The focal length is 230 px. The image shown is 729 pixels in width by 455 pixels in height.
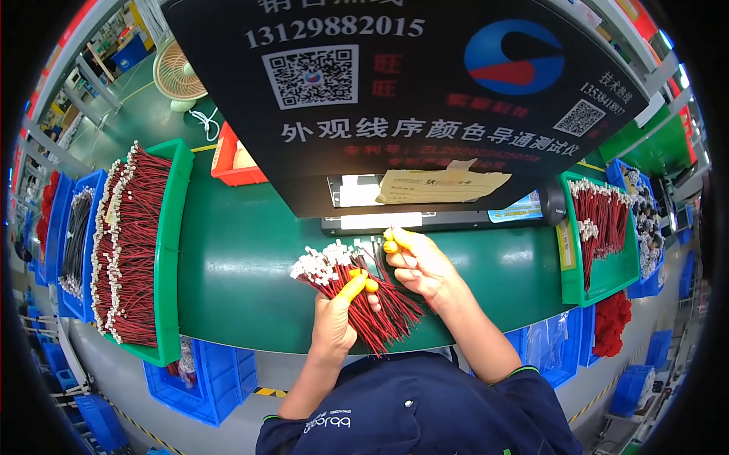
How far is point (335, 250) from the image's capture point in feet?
0.972

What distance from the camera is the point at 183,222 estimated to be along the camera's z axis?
1.216 feet

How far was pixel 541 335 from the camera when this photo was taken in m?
0.668

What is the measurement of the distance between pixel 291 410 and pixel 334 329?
19.1 cm

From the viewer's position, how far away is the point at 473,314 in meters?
0.281

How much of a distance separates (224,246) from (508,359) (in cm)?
51.3

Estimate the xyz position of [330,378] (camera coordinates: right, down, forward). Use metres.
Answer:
(-0.048, 0.221, 0.282)

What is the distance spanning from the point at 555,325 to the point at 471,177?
1.172 metres

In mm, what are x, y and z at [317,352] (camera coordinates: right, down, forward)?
(-58, 162, 264)

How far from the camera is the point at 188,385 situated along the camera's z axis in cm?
60.3

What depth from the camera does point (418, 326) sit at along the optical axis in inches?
13.31

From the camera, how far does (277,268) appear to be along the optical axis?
358 millimetres

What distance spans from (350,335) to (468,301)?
0.167m

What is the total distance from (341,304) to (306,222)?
16.6cm

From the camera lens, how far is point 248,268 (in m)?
0.354

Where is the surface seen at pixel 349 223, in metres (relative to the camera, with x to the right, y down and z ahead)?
(-0.018, -0.004, 0.322)

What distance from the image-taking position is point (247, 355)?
91.6 cm

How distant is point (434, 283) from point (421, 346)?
0.412 feet
